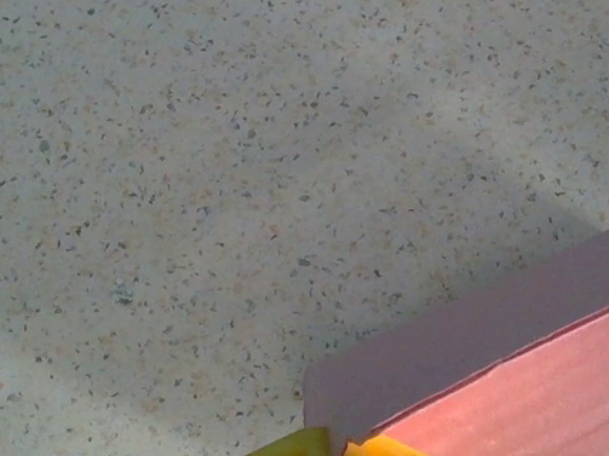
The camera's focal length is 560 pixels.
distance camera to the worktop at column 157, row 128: 0.236 m
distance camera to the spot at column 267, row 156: 0.232 m
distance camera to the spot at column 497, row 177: 0.228 m
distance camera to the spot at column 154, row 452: 0.208 m
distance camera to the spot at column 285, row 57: 0.241 m
